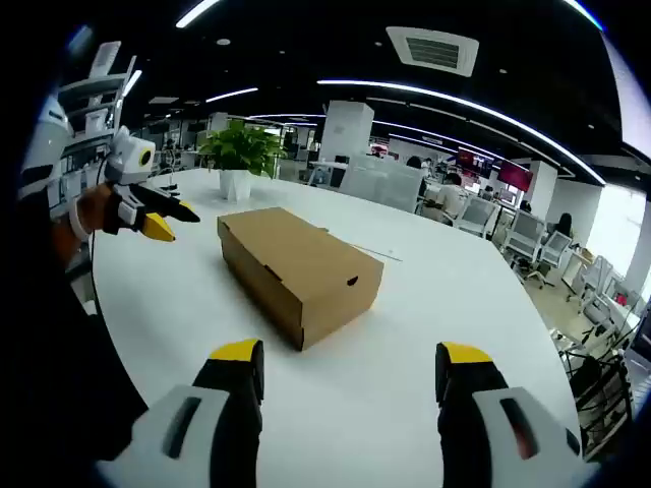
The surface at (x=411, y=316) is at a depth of 39.1cm.
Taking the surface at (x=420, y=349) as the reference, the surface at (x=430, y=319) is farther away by 7.4cm.
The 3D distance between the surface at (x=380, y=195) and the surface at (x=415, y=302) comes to 89.3cm.
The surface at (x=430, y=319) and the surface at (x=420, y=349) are 9.2cm apart.
